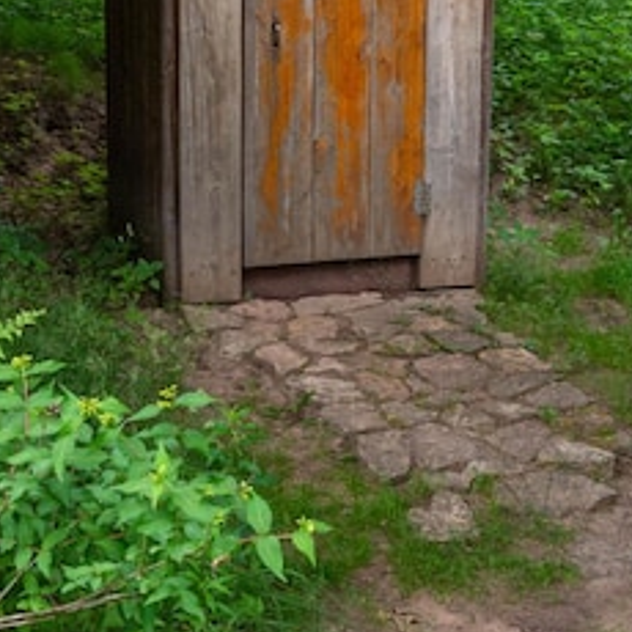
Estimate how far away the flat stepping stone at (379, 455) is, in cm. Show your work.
Edge pixels: (355, 455), (412, 455)
True size ≈ 21.0 cm
Apparent size = 412 - 355 = 57 px
Focal length ≈ 1360 px
Distance from the camera = focal length × true size / apparent size = 1360 × 21.0 / 57 = 501.1 cm
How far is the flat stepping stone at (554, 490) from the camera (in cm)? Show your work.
Edge pixels: (508, 480), (611, 503)
True size ≈ 37.0 cm
Apparent size = √((611 - 508)² + (503 - 480)²) = 106 px
Distance from the camera = focal length × true size / apparent size = 1360 × 37.0 / 106 = 474.7 cm
